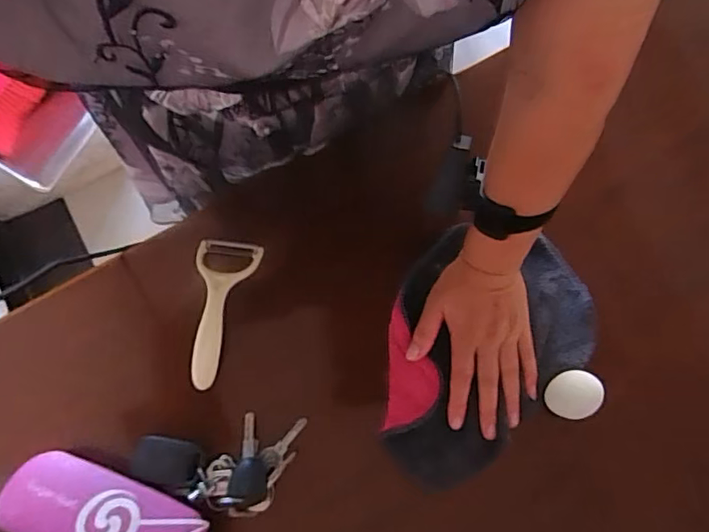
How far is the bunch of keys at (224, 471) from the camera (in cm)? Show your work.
Edges: (134, 447), (291, 462)
Physical size: about 13.5 cm
Apparent size = sqrt((291 - 134)^2 + (462 - 447)^2) = 158 px
Focal length: about 520 px
Distance = focal length * physical size / apparent size = 520 * 13.5 / 158 = 44.4 cm
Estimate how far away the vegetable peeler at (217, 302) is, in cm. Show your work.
Edges: (250, 243), (194, 389)
Physical size: about 14.4 cm
Apparent size = sqrt((250 - 194)^2 + (389 - 243)^2) = 156 px
Distance = focal length * physical size / apparent size = 520 * 14.4 / 156 = 48.0 cm
